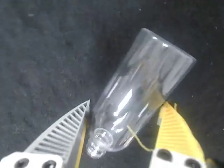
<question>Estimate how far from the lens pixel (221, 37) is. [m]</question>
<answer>about 0.123 m</answer>
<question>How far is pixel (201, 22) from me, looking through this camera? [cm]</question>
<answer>about 11.9 cm</answer>
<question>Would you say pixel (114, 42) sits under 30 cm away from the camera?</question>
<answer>yes</answer>
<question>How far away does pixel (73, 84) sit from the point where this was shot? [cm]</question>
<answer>about 14.0 cm</answer>
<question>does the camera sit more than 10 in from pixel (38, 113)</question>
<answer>no</answer>
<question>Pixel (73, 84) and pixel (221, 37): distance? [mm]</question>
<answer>about 125 mm</answer>
